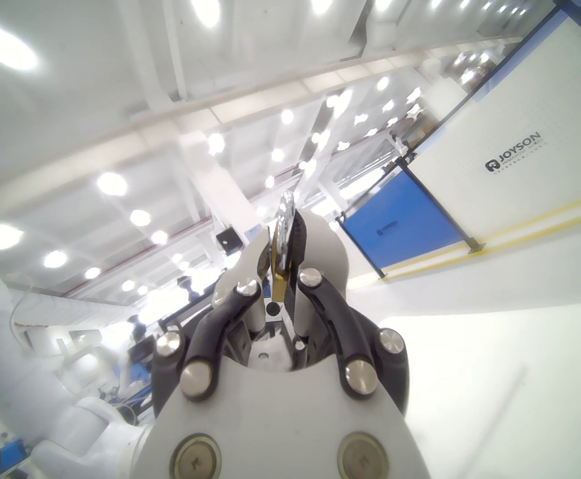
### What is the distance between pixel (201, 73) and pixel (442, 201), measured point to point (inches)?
130.4

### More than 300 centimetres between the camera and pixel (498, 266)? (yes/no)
no

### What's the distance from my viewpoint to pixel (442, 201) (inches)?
82.7

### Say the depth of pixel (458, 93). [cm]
433.1

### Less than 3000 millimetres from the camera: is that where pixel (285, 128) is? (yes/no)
no

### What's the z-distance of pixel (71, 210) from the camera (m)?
3.071

